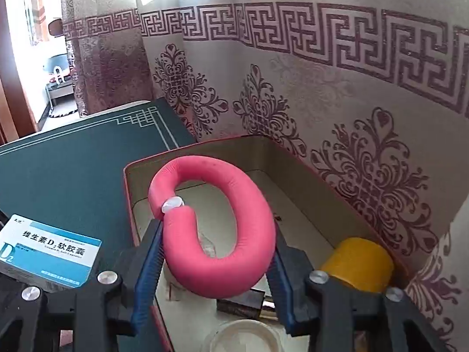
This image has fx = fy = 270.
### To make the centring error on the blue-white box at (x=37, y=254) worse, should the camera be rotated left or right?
Right

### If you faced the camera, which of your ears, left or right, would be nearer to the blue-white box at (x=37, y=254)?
Right

